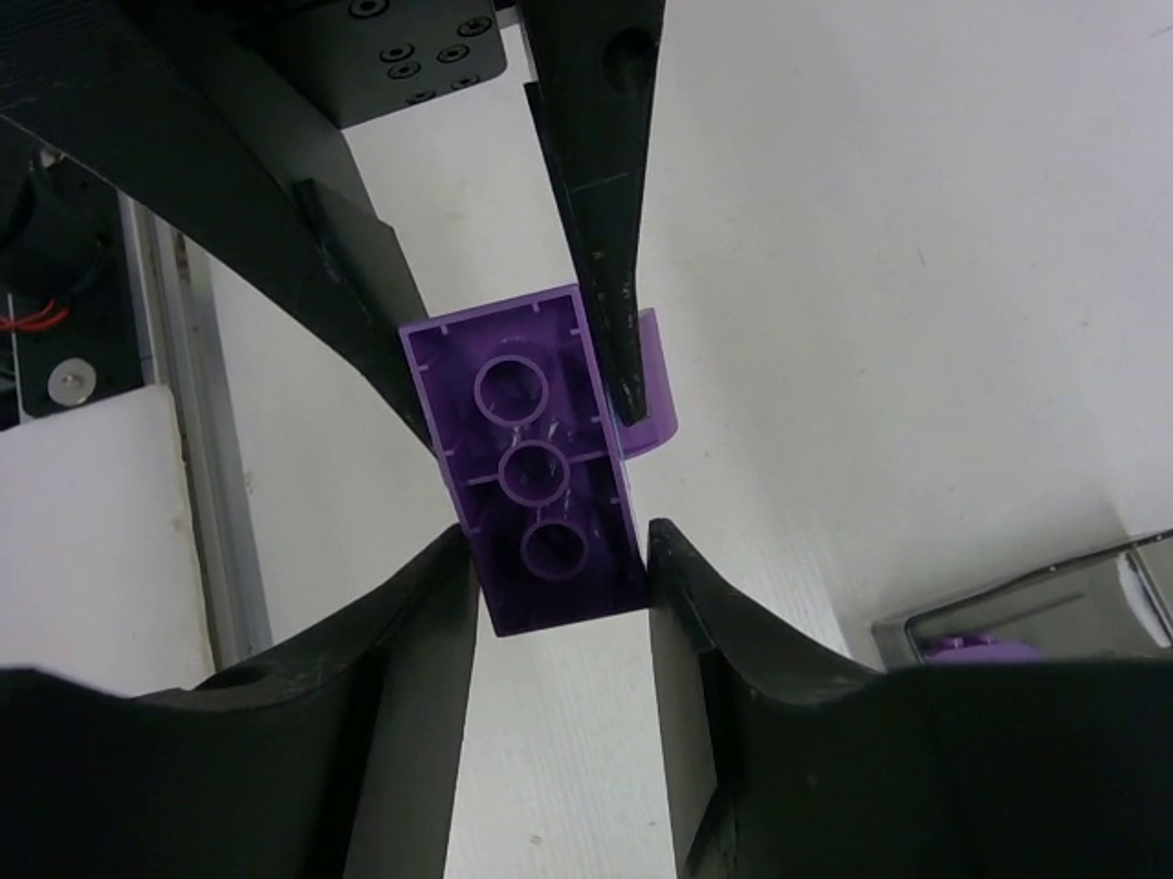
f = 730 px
[INFO] the purple lego seen at (526,444) aperture needed: 33 millimetres
[INFO] lens-to-purple lego seen at (526,444) distance: 134 millimetres
[INFO] longest side of the purple lego seen at (526,444): 64 millimetres
